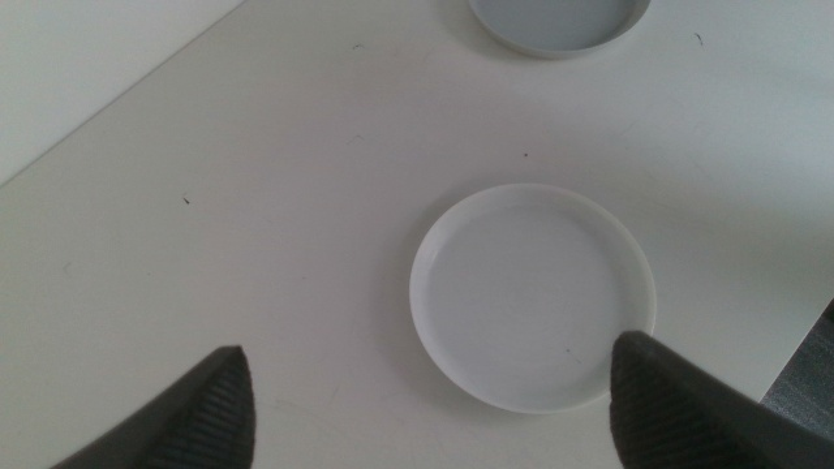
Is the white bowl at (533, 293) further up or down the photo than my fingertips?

up

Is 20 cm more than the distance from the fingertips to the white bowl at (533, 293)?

nope

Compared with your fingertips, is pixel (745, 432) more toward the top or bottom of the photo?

bottom

